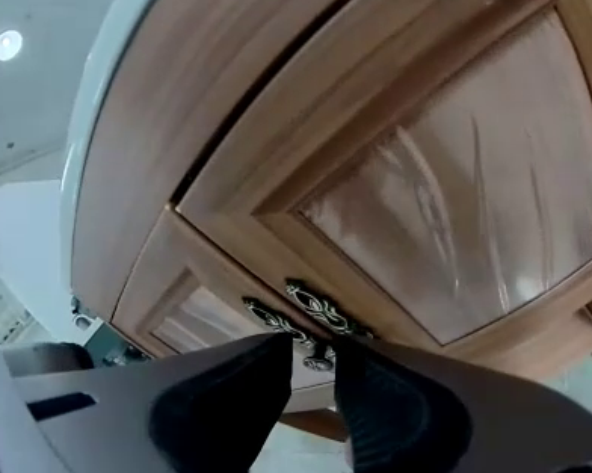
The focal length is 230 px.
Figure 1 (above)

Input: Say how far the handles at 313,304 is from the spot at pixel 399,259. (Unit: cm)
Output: 6.3 cm
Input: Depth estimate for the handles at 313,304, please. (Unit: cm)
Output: 14.8 cm
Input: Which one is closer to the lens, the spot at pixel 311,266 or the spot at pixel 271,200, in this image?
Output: The spot at pixel 271,200
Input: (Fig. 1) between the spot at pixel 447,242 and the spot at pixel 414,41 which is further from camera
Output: The spot at pixel 447,242
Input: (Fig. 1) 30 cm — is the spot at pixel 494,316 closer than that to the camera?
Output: Yes
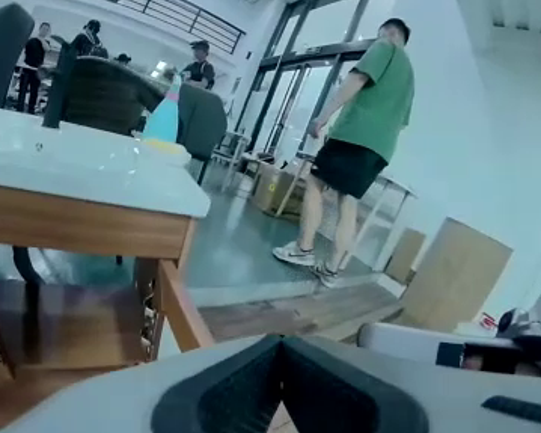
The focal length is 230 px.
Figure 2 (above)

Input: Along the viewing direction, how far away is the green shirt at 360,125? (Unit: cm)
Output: 108.2 cm
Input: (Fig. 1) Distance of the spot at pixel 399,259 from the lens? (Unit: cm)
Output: 12.4 cm
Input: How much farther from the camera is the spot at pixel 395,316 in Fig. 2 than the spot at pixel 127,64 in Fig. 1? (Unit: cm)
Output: 140.7 cm
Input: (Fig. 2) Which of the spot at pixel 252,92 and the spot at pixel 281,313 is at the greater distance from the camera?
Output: The spot at pixel 252,92
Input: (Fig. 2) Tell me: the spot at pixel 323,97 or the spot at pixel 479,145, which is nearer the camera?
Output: The spot at pixel 479,145
